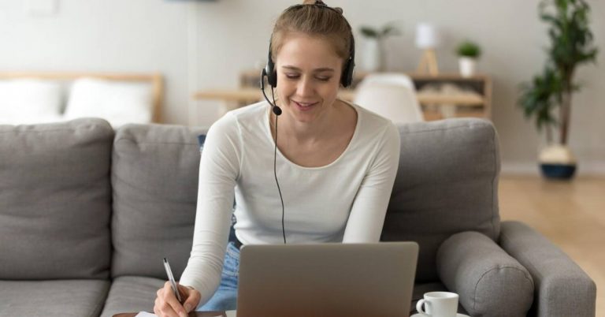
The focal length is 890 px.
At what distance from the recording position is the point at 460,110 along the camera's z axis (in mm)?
7164

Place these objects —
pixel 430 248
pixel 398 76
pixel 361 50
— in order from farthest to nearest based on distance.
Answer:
pixel 361 50, pixel 398 76, pixel 430 248

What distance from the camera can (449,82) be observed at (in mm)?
7254

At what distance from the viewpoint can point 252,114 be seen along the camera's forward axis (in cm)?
222

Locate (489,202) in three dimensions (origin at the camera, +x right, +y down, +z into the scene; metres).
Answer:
(0.54, 0.13, 2.54)

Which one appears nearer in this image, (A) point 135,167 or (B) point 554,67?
(A) point 135,167

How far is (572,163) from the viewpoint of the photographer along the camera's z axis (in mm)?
7023

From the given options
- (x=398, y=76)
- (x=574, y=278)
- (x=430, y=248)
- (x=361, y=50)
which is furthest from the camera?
(x=361, y=50)

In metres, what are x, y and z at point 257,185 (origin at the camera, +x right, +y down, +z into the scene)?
(-0.11, 0.07, 2.19)

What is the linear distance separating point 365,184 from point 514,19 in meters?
5.59

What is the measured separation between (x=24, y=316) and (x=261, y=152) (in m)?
0.72

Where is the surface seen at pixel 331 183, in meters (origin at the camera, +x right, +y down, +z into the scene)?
(0.07, 0.06, 2.19)

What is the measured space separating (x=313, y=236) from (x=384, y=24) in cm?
542

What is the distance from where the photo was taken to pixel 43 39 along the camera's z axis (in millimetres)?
7449

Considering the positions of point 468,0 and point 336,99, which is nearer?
point 336,99

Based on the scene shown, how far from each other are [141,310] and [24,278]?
453mm

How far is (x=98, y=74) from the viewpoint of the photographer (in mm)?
7477

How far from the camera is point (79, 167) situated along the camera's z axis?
8.25ft

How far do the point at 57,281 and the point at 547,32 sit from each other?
18.7ft

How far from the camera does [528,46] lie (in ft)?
24.3

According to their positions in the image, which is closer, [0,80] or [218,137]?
[218,137]

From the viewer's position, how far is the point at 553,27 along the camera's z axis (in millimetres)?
7234

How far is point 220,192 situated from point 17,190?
755 millimetres
